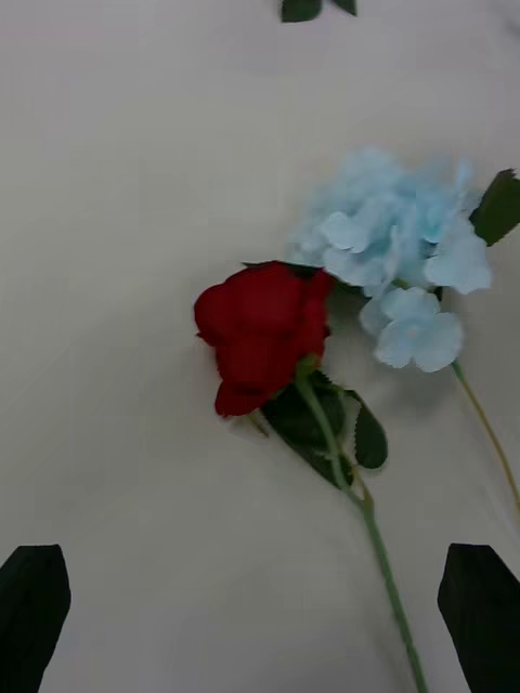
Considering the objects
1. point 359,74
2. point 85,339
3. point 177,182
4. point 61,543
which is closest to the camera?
point 61,543

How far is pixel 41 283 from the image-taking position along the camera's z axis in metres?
0.247

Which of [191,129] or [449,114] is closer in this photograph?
[191,129]

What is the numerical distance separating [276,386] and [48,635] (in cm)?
13.1

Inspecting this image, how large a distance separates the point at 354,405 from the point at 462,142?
31.2 centimetres

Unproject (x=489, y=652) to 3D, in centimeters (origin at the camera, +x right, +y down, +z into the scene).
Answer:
(4.5, 5.9, 8.1)

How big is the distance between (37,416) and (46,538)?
2.39 inches

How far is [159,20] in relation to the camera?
1.167 ft

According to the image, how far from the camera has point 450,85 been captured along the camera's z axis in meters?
0.447

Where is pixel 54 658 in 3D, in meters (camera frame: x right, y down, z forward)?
(-0.091, 0.141, 0.189)

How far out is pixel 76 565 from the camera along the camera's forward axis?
203 millimetres

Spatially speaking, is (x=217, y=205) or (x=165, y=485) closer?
(x=165, y=485)

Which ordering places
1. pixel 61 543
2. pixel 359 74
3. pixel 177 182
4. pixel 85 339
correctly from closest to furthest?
1. pixel 61 543
2. pixel 85 339
3. pixel 177 182
4. pixel 359 74

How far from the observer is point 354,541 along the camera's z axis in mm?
247

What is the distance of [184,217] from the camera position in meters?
0.292

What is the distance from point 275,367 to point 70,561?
0.136 meters

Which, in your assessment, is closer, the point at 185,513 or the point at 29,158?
the point at 185,513

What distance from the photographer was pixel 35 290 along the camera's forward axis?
24.4 cm

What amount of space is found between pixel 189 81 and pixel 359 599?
38.7 cm

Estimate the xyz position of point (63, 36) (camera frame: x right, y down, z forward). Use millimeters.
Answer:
(-148, -237, 320)

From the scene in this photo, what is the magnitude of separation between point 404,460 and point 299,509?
80 mm

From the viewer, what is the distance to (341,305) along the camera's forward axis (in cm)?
30.3

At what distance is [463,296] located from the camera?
34.2 cm
